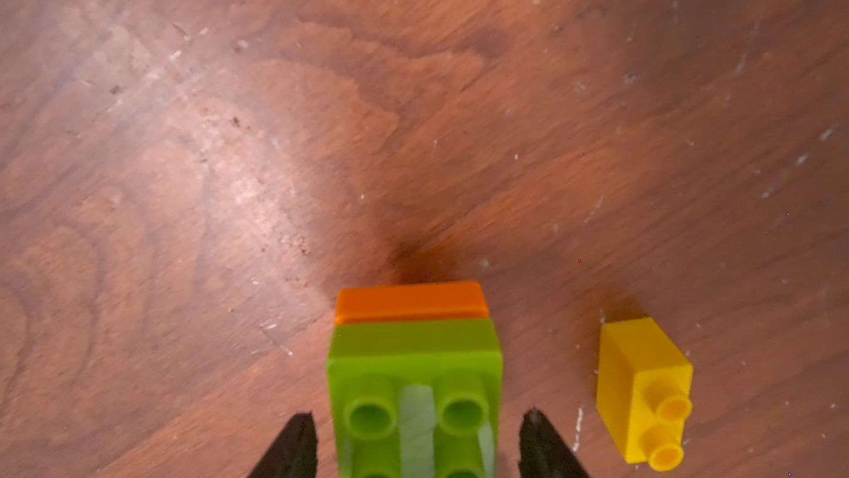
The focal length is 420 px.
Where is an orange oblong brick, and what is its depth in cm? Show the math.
Location: (439, 301)
Edges: (337, 306), (485, 299)
Span in pixels = √((485 - 337)² + (306 - 299)²) = 148 px
Actual span ≈ 3.2 cm
Distance = focal length × actual span / span in pixels = 420 × 3.2 / 148 = 9.1 cm
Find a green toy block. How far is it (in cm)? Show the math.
Location: (414, 374)
Edges: (337, 450), (495, 450)
Span in pixels = 495 - 337 = 158 px
Actual span ≈ 3.1 cm
Distance = focal length × actual span / span in pixels = 420 × 3.1 / 158 = 8.2 cm
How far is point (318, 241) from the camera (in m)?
0.110
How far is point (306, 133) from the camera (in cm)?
10.0
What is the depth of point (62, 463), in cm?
13.2
